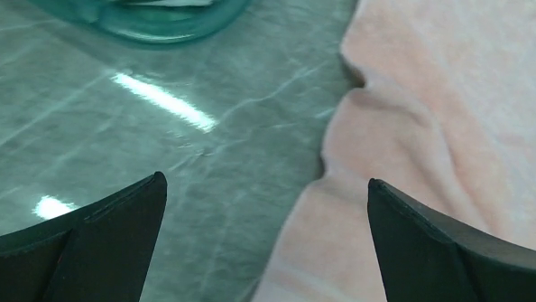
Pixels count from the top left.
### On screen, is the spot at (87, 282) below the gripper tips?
yes

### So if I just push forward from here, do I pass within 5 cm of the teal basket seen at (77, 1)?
no

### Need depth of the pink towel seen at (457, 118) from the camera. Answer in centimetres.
39.7 cm

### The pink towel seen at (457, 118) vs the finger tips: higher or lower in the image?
higher

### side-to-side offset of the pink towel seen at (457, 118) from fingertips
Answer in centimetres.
20.5 cm right

